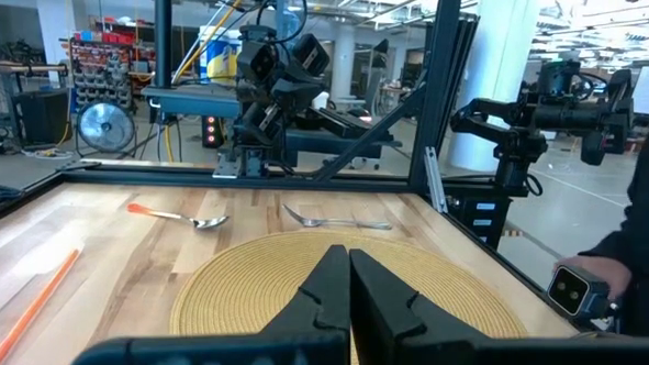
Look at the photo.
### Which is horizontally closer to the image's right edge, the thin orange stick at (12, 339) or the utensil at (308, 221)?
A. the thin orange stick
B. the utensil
B. the utensil

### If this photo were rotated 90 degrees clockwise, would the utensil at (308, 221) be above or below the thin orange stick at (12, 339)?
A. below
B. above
A. below

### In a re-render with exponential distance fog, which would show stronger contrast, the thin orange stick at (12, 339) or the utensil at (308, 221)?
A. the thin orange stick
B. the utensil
A. the thin orange stick

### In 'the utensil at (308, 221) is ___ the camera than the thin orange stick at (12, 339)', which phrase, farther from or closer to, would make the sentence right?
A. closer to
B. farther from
B. farther from

